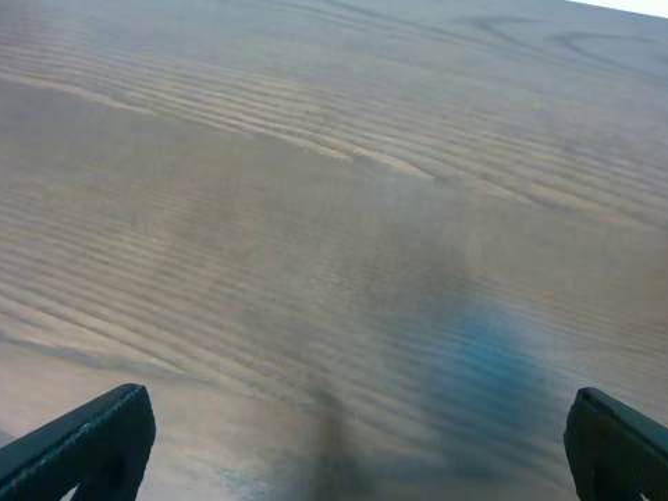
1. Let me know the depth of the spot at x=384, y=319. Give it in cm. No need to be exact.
25
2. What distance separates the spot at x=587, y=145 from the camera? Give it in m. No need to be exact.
0.35
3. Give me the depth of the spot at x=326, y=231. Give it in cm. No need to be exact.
29
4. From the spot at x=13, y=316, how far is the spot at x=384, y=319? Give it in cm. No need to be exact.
20
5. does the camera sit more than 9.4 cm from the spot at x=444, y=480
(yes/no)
Yes.
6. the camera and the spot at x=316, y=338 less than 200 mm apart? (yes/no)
No.
